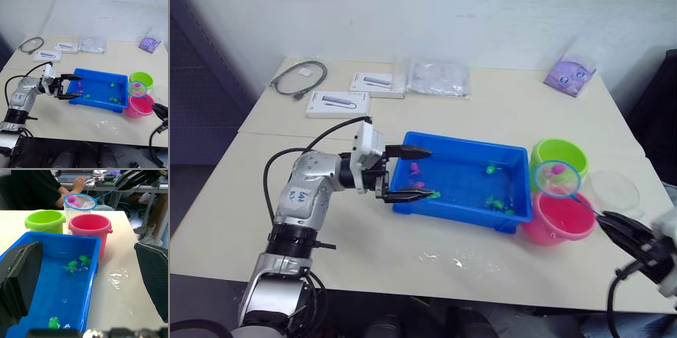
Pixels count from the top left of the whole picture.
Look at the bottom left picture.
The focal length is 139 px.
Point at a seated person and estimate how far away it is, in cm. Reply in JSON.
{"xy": [47, 188], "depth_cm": 90.8}
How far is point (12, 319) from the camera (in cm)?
6.4
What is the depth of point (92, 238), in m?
0.32
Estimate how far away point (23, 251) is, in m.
0.07
